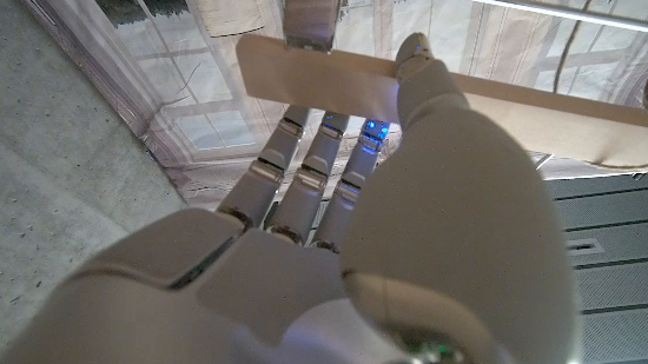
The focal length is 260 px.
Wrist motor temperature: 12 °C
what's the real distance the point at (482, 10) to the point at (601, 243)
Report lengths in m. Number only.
1.581

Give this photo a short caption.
Robot hand gripping a flat strip

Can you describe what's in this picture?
A grey robot hand with jointed fingers and a blue light on one of them holds a long, flat, tan piece in front of a wrinkled covering printed with windows.

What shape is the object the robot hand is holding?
Long, flat strip

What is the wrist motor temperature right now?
12 °C

